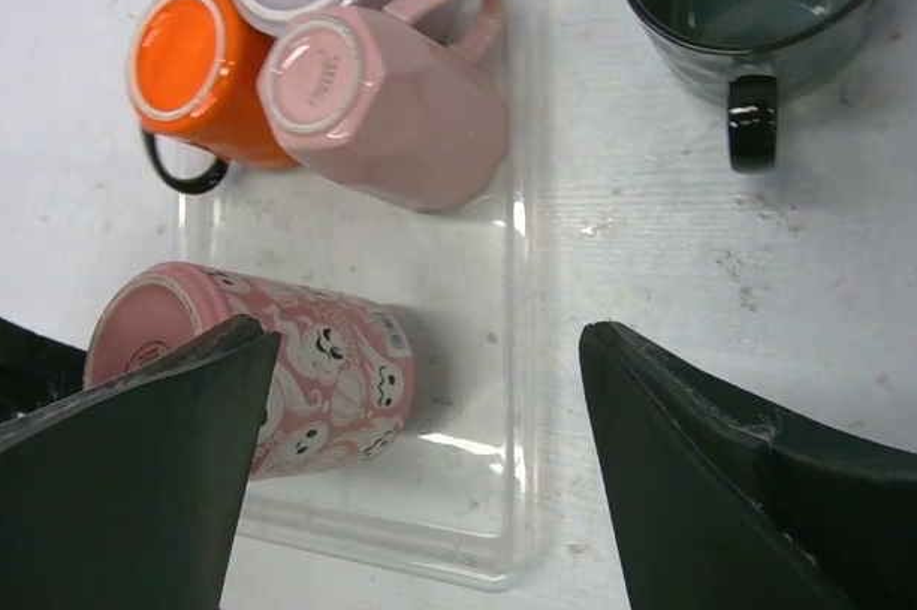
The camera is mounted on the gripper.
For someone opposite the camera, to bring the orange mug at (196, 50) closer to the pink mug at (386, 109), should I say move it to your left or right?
Left
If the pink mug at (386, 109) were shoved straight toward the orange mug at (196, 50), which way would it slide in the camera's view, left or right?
Left
